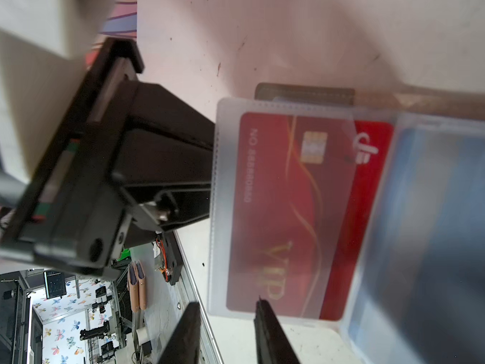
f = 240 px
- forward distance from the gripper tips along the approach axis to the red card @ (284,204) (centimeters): 1.9
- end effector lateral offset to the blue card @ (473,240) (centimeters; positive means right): +7.1
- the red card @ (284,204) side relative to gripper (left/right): right
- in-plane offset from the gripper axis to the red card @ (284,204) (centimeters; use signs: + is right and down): [+2.1, -3.6]
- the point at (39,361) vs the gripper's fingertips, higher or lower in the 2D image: lower
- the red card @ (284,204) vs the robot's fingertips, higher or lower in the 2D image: higher
